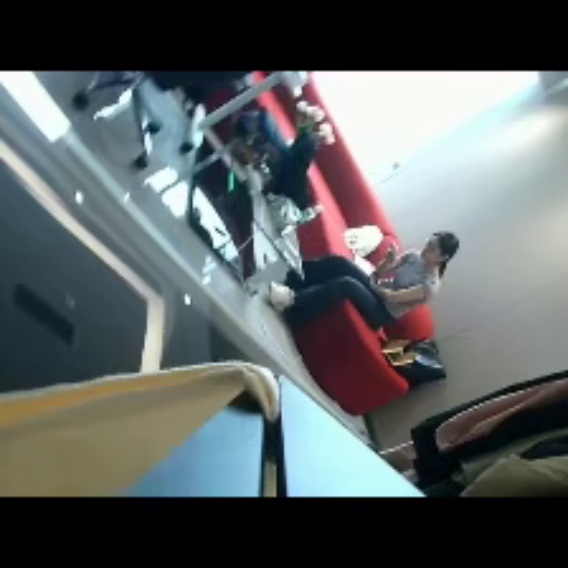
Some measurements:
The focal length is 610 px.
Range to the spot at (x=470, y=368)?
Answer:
Roughly 3.21m.
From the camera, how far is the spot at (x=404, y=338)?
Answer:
Roughly 3.26m.
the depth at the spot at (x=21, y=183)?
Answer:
Roughly 0.78m.
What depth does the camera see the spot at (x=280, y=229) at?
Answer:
Roughly 3.10m.
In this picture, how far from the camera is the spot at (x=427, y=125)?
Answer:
Roughly 4.40m.
